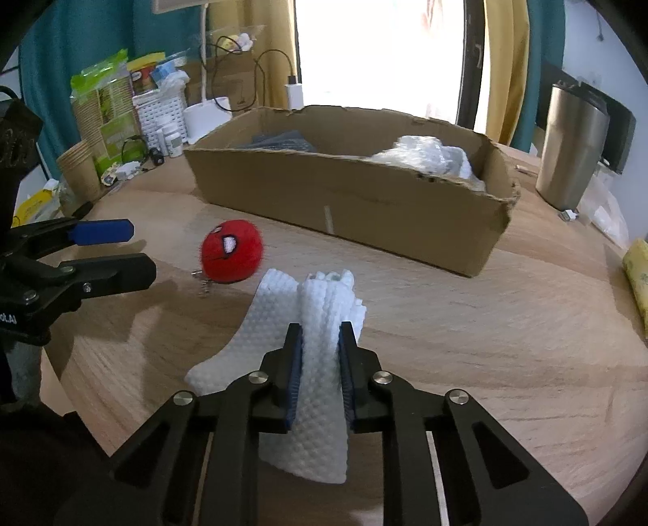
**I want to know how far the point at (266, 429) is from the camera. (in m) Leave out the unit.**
0.064

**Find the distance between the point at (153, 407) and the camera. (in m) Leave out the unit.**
0.102

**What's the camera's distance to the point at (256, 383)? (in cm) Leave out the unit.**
7.4

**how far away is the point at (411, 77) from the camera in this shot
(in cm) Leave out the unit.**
121.3

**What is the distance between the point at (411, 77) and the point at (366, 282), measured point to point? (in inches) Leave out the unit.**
67.7

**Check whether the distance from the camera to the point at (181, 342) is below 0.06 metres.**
No.

